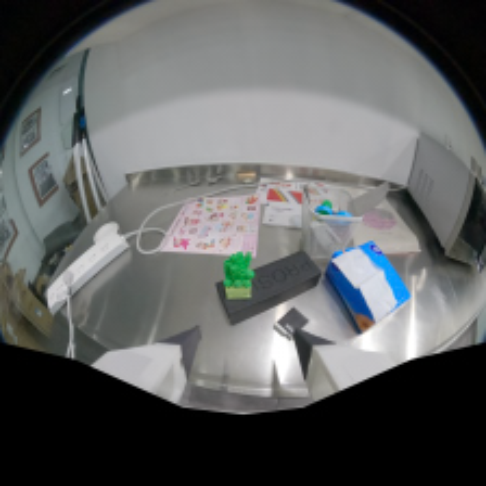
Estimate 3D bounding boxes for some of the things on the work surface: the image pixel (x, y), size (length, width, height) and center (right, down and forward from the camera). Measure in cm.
1. blue and white package: [374, 291], [13.1, 10.7, 6.0], [20.4, 6.9, 25.3] cm

